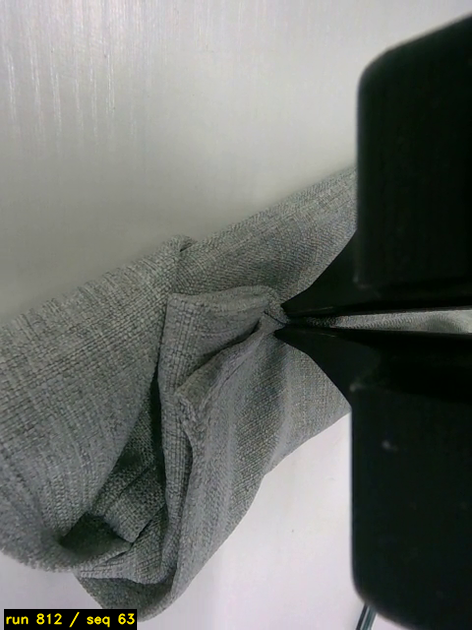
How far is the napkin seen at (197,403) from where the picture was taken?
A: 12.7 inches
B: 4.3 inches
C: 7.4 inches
B: 4.3 inches
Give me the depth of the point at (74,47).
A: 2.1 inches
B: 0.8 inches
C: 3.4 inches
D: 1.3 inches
C: 3.4 inches
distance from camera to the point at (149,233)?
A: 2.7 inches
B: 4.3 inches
B: 4.3 inches
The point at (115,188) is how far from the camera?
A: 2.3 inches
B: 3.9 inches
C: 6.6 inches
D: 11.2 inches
B: 3.9 inches
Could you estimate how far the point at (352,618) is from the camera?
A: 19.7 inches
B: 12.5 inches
B: 12.5 inches
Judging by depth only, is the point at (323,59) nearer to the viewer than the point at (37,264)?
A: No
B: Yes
A: No
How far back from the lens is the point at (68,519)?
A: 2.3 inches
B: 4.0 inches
B: 4.0 inches
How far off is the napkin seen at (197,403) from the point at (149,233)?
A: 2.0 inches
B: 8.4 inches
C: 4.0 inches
A: 2.0 inches
